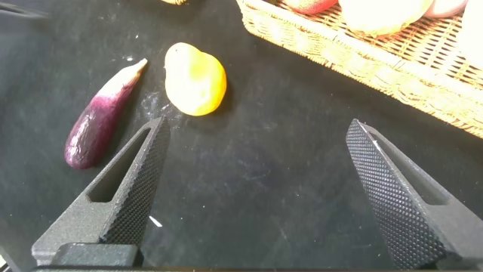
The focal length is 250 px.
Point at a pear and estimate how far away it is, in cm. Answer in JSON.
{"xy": [195, 79], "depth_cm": 26.0}
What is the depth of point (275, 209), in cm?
26.9
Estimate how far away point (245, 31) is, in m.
0.313
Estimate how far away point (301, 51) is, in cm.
27.9
